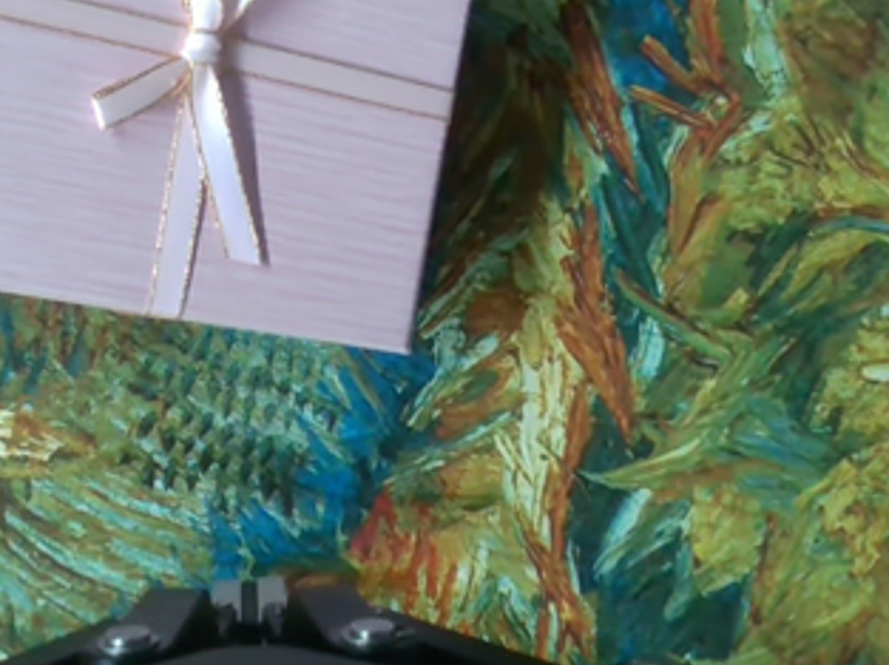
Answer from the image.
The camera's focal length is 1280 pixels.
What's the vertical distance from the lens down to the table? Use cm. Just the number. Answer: 42.5
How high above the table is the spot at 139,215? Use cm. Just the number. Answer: 7.9
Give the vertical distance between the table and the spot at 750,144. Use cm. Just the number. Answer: 0.0
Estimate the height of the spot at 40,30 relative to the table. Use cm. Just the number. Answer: 9.2
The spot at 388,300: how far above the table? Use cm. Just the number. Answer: 5.5
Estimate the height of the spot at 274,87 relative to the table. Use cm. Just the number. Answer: 7.0
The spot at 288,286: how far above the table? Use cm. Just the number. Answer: 6.4
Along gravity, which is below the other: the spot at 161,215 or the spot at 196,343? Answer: spot at 196,343
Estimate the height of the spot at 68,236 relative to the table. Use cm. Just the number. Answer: 8.5
